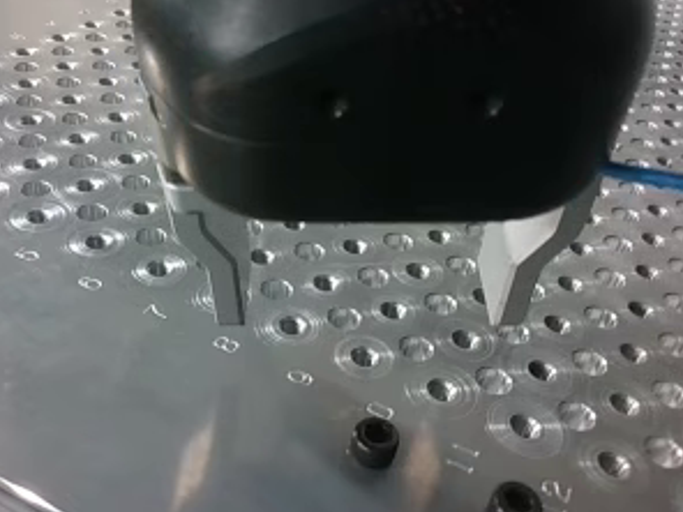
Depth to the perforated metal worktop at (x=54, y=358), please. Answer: Around 15.5 cm.
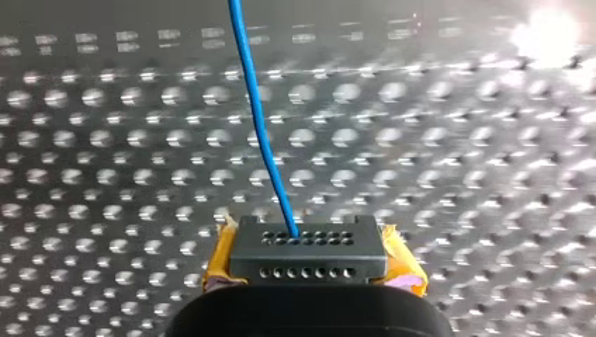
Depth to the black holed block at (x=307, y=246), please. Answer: Around 11.4 cm.
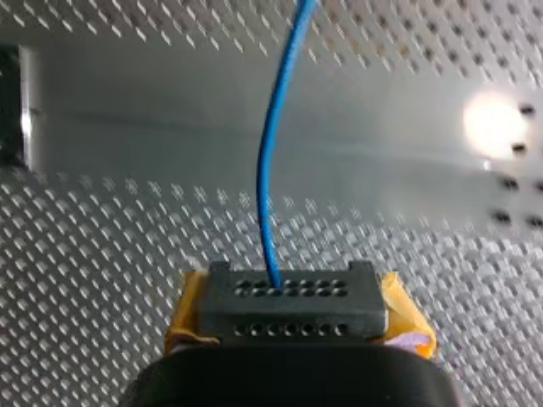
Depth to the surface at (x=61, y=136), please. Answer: Around 44.7 cm.
